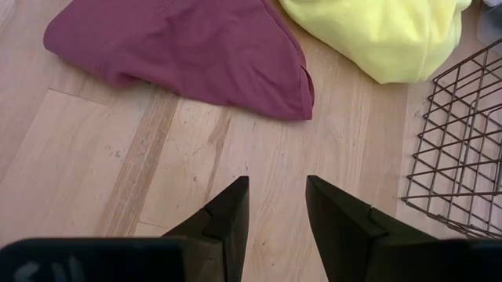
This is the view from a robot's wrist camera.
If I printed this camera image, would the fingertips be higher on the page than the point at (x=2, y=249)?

Yes.

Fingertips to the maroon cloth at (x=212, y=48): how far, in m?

Around 0.148 metres.

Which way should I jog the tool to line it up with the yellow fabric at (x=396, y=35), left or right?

Right.

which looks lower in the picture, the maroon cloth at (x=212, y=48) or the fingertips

The fingertips.

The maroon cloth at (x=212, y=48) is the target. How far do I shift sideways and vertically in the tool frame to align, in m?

Left by 0.045 metres and up by 0.055 metres.

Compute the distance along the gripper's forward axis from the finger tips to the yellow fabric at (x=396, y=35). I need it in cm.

Around 15.3 centimetres.

